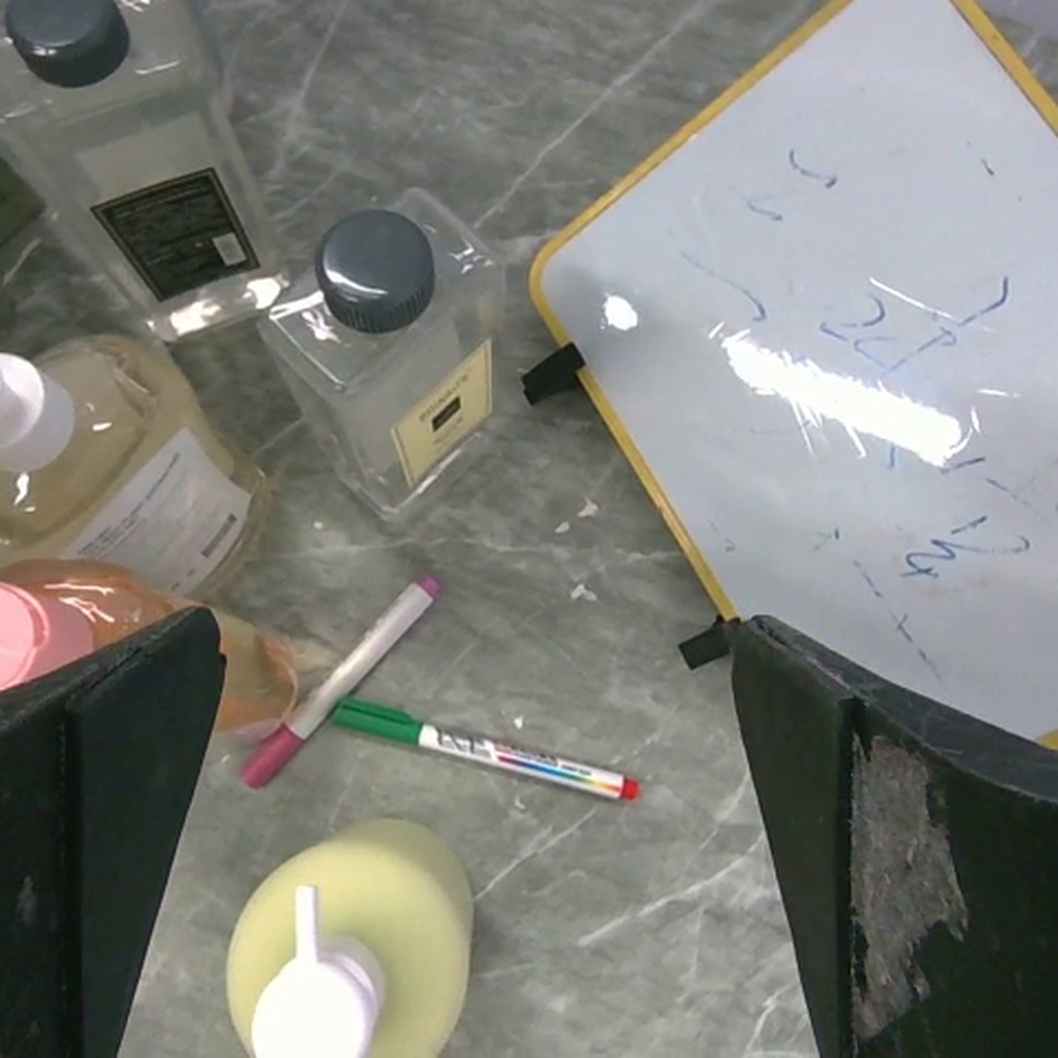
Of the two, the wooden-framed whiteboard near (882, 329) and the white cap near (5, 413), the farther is the wooden-framed whiteboard.
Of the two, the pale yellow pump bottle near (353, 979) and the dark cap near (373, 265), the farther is the dark cap.
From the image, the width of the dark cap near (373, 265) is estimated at 3.4 centimetres.
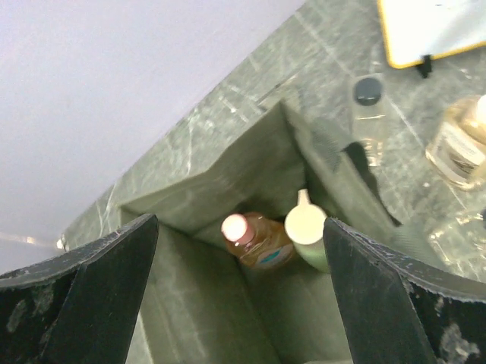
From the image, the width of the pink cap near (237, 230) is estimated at 3.0 centimetres.
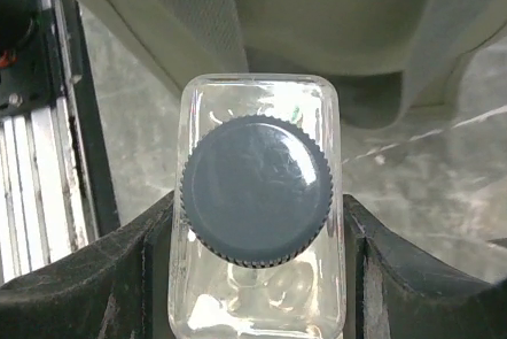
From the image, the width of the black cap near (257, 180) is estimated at 3.5 centimetres.
